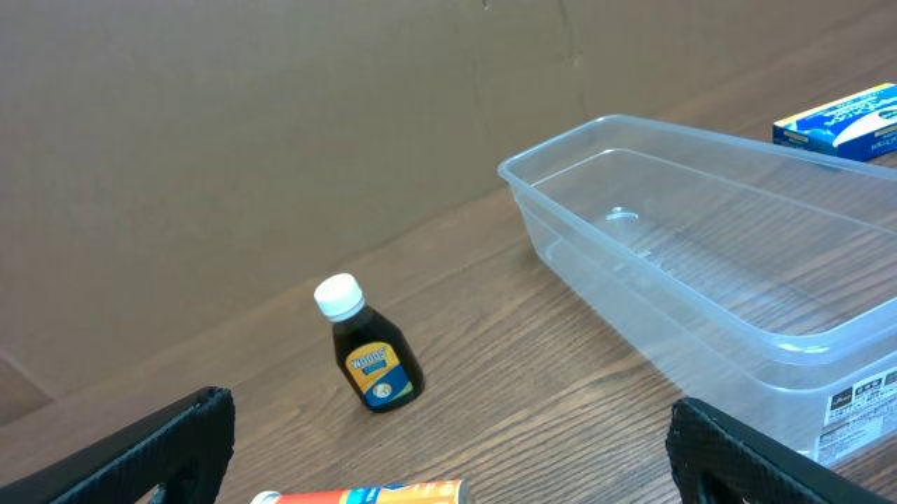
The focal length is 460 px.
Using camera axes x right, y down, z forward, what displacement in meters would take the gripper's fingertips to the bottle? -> (-0.050, 0.046, 0.231)
